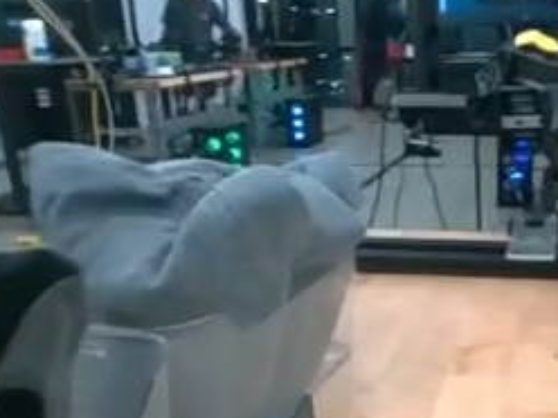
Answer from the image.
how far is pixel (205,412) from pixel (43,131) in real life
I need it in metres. Roughly 4.747 m.
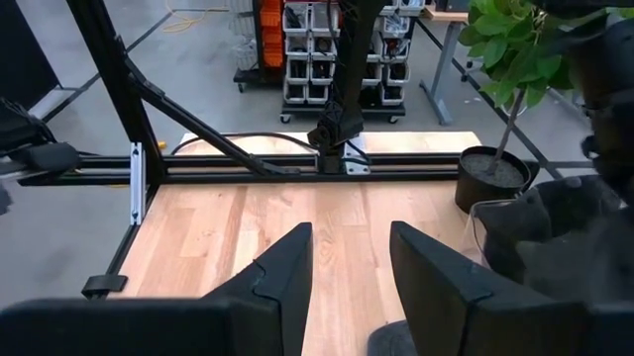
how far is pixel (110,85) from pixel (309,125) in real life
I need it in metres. Roughly 1.914 m.
